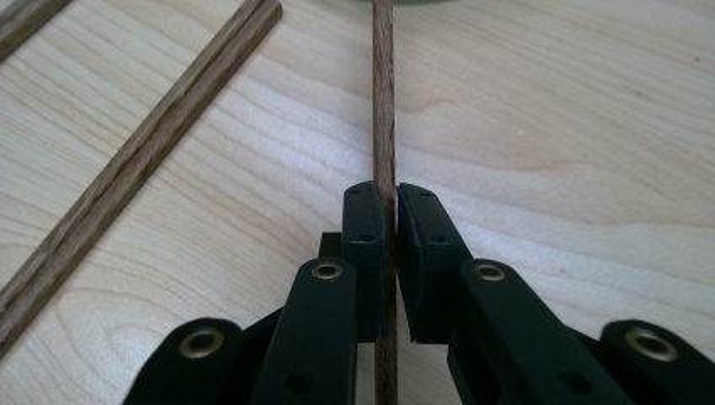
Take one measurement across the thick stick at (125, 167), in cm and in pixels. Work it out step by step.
Physical size ≈ 1.3 cm
Opposite edges: (113, 158), (143, 182)
Size in the image = √((143 − 113)² + (182 − 158)²) = 38 px
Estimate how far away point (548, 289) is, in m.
0.121
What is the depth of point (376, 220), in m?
0.086
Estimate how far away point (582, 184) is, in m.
0.134
